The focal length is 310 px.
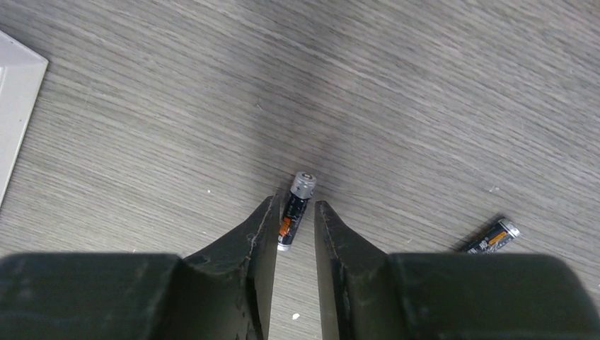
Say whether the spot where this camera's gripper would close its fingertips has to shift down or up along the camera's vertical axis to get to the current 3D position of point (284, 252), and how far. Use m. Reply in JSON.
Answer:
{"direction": "down", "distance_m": 0.028}

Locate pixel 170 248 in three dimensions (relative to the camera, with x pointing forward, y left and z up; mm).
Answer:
(170, 73, -43)

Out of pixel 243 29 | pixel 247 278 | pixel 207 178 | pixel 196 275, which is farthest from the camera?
pixel 207 178

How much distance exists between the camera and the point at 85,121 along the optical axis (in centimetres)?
14.1

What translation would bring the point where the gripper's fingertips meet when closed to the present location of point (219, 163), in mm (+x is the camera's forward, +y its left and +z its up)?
(-2, 36, 20)

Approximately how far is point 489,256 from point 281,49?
112 mm

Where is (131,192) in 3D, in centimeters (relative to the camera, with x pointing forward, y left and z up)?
(15.6, 8.7, -1.1)

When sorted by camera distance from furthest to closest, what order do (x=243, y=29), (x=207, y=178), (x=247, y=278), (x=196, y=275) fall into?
(x=207, y=178), (x=243, y=29), (x=247, y=278), (x=196, y=275)

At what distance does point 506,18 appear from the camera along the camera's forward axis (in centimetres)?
11.8

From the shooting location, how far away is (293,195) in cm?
14.7

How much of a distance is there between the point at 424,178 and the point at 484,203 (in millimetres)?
35

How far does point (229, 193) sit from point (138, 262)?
0.398ft

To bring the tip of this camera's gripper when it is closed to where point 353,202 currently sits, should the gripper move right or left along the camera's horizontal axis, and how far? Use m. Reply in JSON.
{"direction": "right", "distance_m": 0.029}

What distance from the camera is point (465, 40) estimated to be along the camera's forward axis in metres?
0.12

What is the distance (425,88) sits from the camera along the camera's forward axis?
5.10 inches

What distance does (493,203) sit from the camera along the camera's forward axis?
151mm

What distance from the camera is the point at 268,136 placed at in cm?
14.1

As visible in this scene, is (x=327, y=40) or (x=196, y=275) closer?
(x=196, y=275)

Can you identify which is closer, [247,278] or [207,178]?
[247,278]

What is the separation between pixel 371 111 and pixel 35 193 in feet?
0.58

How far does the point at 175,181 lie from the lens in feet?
0.50

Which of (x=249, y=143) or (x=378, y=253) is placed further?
(x=249, y=143)

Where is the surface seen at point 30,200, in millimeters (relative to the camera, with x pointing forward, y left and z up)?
(160, 144, -16)

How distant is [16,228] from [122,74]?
0.377 feet

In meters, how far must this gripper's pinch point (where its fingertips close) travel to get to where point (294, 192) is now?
0.007

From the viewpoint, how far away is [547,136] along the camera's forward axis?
0.447 ft

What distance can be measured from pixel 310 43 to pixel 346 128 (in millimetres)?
39
